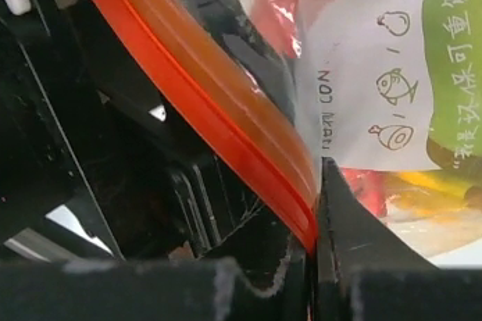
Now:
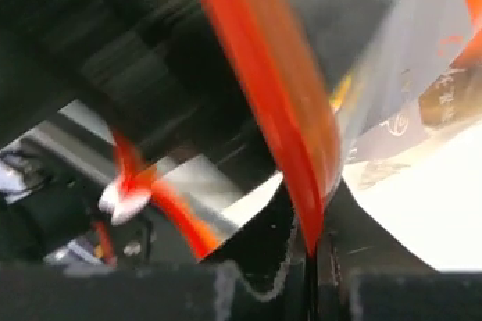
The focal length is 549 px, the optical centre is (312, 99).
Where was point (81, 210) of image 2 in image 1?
hidden
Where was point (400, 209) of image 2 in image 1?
hidden
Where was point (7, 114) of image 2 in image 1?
moved
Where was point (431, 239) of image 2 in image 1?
out of view
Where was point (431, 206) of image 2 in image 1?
hidden
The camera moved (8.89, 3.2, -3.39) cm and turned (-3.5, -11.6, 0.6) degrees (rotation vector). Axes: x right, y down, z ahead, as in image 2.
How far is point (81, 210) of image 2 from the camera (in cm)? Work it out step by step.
Same point in image 1: hidden, so can't triangulate
Estimated depth ~ 54.0 cm
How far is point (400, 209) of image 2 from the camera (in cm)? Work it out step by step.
Same point in image 1: hidden, so can't triangulate
Estimated depth ~ 37.4 cm
